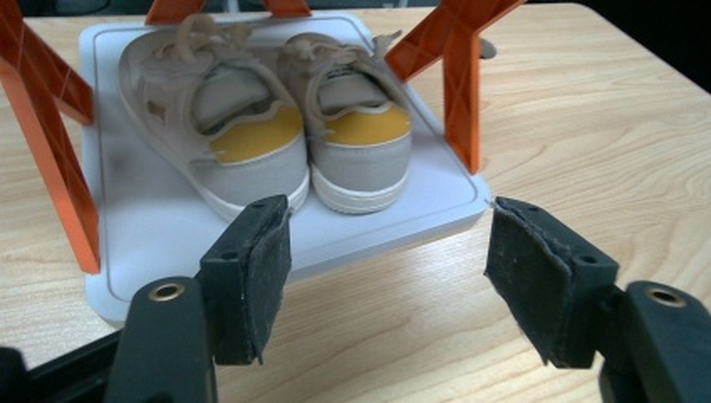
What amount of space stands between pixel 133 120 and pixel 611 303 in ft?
0.82

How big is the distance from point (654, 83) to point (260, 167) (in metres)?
0.47

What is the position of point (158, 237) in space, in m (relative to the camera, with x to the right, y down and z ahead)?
(-0.107, 0.019, 0.196)

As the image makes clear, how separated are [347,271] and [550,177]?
187mm

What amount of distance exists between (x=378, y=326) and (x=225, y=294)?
142 millimetres

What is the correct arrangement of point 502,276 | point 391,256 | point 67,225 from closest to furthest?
point 502,276, point 67,225, point 391,256

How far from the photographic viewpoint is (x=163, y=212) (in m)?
0.20

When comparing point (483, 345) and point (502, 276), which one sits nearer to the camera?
point (502, 276)

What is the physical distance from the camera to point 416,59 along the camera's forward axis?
0.28 metres

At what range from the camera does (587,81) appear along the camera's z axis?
1.278ft

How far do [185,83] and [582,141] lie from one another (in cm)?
32.1

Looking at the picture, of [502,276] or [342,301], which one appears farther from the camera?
[342,301]

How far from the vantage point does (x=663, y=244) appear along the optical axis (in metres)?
0.26

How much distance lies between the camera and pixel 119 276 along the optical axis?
0.18 metres

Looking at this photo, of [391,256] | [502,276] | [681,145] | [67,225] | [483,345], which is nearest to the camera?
[502,276]

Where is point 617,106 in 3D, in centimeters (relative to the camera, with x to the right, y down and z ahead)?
(26.8, -9.7, 36.9)

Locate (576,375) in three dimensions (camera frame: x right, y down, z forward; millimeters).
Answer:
(120, 94, 196)

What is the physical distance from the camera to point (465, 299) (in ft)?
0.70

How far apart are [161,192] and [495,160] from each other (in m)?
0.24

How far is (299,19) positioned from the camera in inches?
13.69

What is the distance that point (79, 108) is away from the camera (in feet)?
0.71

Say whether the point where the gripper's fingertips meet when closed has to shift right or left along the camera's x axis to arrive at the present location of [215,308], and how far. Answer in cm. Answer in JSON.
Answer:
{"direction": "left", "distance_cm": 3.6}

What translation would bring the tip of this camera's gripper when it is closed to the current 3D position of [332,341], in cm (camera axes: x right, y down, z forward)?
(-2.1, 6.4, 7.4)

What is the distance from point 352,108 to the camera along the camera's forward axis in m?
0.18

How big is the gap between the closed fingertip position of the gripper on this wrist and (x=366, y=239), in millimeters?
102

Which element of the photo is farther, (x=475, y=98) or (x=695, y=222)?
(x=695, y=222)

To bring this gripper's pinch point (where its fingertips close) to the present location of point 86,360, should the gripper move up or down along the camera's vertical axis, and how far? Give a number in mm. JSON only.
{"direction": "down", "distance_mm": 18}
